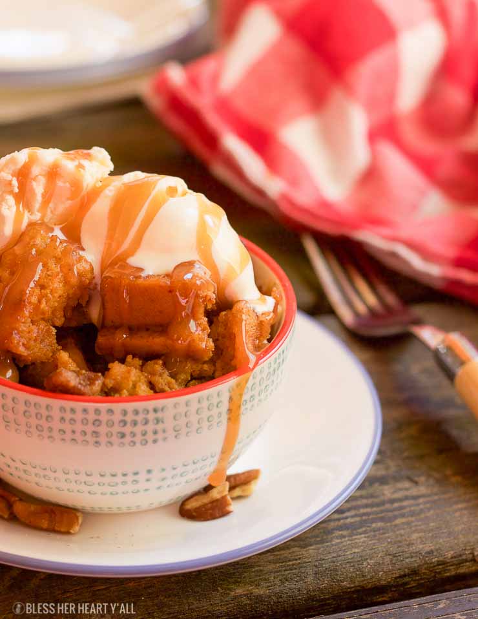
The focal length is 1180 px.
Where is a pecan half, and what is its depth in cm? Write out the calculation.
Pixel: (48, 517)
Edge pixels: (13, 510), (81, 523)
Size in the image = sqrt((81 - 13)^2 + (523 - 510)^2) = 69 px
Real size ≈ 2.6 cm
Distance from the camera = focal length * real size / size in the image = 1180 * 2.6 / 69 = 44.5 cm
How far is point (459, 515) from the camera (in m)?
0.490
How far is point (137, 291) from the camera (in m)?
0.434
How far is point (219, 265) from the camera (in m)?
0.449
